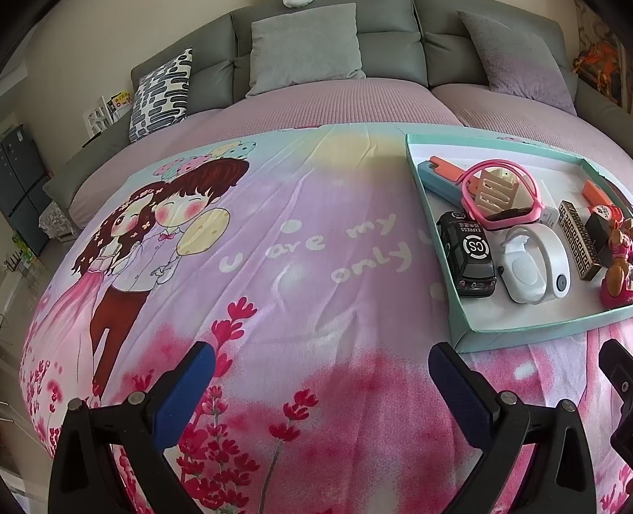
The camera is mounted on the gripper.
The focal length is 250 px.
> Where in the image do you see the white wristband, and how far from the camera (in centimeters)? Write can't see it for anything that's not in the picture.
x=535, y=260, 14.2 centimeters
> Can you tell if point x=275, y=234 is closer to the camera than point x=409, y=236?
no
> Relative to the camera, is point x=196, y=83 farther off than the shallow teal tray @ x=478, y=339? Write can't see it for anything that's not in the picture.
yes
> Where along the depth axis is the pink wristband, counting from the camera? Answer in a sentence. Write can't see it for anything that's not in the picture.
It's roughly 14.3 centimeters from the lens.
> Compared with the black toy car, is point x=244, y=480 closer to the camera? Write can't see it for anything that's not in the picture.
yes
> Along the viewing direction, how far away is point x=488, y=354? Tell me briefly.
11.3 centimeters from the camera.
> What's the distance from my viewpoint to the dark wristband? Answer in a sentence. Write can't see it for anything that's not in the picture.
can't see it
